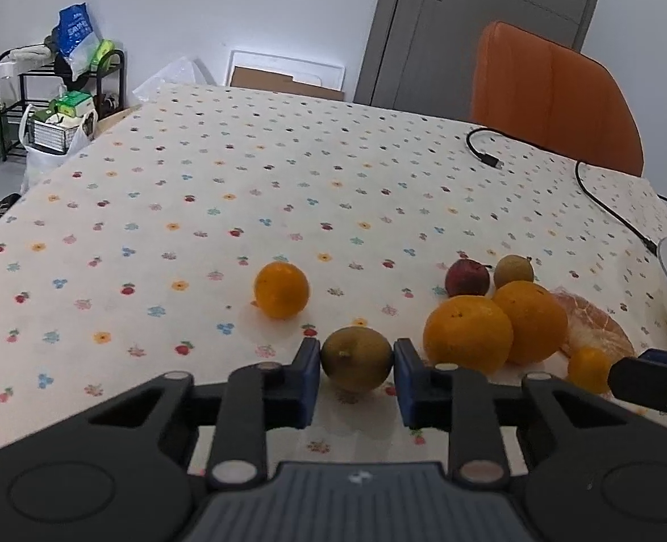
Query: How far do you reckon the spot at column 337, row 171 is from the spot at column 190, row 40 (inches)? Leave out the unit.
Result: 60.4
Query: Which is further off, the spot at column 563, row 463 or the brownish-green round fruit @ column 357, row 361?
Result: brownish-green round fruit @ column 357, row 361
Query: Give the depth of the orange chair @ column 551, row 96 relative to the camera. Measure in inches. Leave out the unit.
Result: 25.0
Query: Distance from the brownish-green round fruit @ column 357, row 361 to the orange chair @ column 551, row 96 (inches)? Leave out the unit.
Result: 27.9
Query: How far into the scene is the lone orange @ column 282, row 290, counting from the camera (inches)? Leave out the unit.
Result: 7.3
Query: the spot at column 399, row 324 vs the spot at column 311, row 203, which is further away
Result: spot at column 311, row 203
